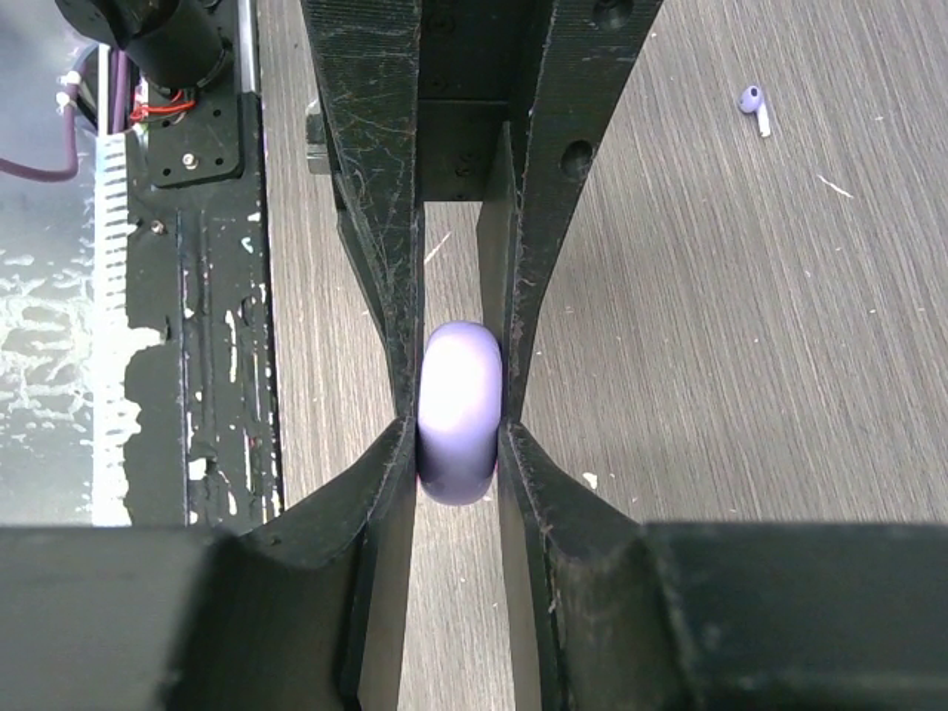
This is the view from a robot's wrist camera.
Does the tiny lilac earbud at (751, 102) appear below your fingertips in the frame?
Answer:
no
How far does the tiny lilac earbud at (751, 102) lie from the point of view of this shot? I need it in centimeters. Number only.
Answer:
37.1
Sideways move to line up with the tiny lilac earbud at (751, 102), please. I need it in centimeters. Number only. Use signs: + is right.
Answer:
18.6
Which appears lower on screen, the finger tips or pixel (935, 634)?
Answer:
pixel (935, 634)
